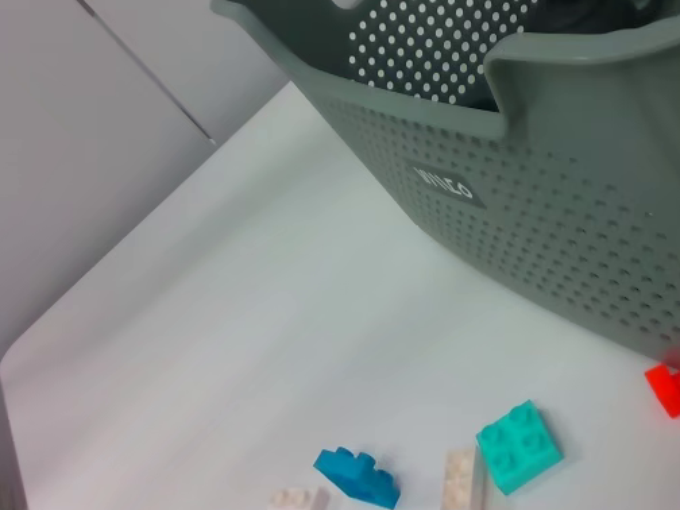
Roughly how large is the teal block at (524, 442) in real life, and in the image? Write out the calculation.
Physical size ≈ 3.1 cm
Opposite edges: (487, 466), (545, 429)
Apparent size = sqrt((545 - 487)^2 + (466 - 429)^2) = 69 px
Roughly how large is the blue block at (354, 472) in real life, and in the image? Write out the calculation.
Physical size ≈ 4.3 cm
Opposite edges: (323, 451), (397, 501)
Apparent size = sqrt((397 - 323)^2 + (501 - 451)^2) = 89 px
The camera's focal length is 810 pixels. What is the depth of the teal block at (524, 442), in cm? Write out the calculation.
Distance from the camera = focal length * physical size / apparent size = 810 * 3.1 / 69 = 36.4 cm
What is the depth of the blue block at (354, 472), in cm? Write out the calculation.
Distance from the camera = focal length * physical size / apparent size = 810 * 4.3 / 89 = 39.1 cm
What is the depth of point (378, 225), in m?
0.572
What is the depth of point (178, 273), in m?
0.696
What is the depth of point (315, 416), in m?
0.475
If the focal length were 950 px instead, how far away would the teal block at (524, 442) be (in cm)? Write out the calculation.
Distance from the camera = focal length * physical size / apparent size = 950 * 3.1 / 69 = 42.7 cm
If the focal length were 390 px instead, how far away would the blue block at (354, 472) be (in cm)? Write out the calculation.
Distance from the camera = focal length * physical size / apparent size = 390 * 4.3 / 89 = 18.8 cm
